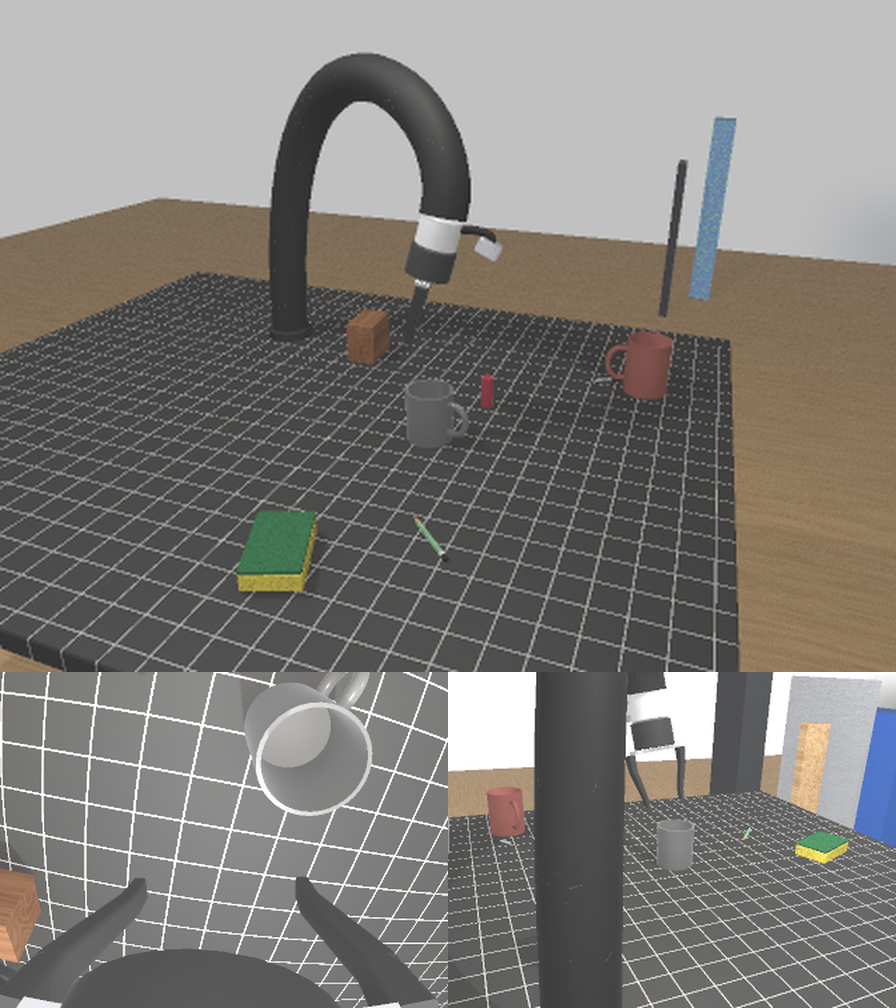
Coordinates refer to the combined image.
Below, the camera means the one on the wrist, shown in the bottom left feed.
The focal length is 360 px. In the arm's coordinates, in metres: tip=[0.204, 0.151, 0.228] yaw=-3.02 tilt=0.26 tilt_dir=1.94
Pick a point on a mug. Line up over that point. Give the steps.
Mug: pixel (311, 742)
Spot straight below the gripper: (215, 772)
Gap right in the image ≈ 0.079 m
Gap up in the image ≈ 0.028 m
Image right, in the arm's axes = (cos(yaw), sin(yaw)) = (cos(-3.02), sin(-3.02)) = (-0.993, -0.121)
Image up, in the arm's axes = (-sin(yaw), cos(yaw)) = (0.121, -0.993)
Move = gap right * image right + gap up * image up = 0.079 * (-0.993, -0.121) + 0.028 * (0.121, -0.993) = (-0.075, -0.037) m
Target = tip + move = (0.204, 0.151) + (-0.075, -0.037) = (0.129, 0.114) m
Distance to move = sqrt((-0.075)^2 + (-0.037)^2) = 0.084 m
Lined up before moving (within 0.02 m)? 0.084 >= 0.02, so no
